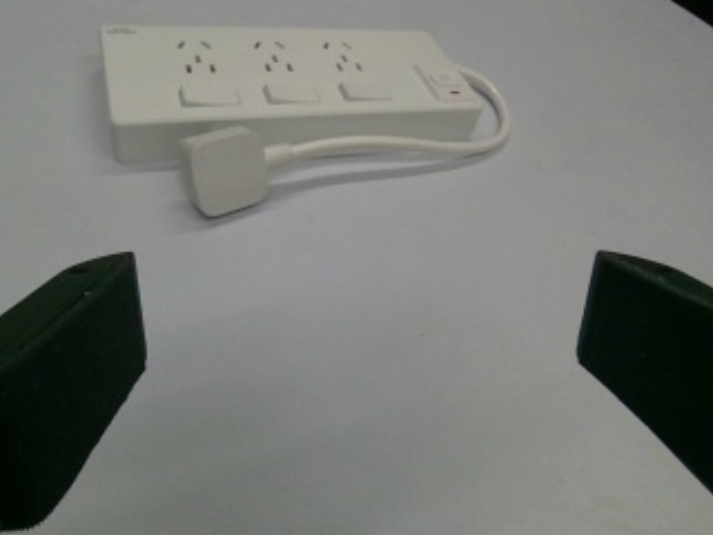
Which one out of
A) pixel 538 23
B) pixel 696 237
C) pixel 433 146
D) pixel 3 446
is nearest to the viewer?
pixel 3 446

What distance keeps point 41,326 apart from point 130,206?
0.171 m

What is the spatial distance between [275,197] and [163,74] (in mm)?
88

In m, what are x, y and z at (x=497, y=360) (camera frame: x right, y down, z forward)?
(0.063, 0.041, 0.219)

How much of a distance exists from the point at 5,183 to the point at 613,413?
293 mm

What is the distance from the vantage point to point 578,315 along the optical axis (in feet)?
0.804

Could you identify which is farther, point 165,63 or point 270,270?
point 165,63

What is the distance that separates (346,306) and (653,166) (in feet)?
0.866

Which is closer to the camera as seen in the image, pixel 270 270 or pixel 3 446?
pixel 3 446

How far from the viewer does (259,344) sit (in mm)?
196

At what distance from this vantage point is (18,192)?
211 mm

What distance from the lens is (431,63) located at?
313 millimetres

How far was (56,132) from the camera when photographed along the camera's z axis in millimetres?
239

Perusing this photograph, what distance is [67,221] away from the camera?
0.685 feet

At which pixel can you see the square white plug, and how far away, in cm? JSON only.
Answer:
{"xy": [226, 170], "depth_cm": 21.7}

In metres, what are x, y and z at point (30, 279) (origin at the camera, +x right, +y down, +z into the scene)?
(-0.132, 0.005, 0.188)

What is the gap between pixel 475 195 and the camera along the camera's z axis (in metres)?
0.282

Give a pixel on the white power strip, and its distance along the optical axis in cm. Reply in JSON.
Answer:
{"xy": [284, 83], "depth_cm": 26.2}

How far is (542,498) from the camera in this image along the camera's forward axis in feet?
0.614
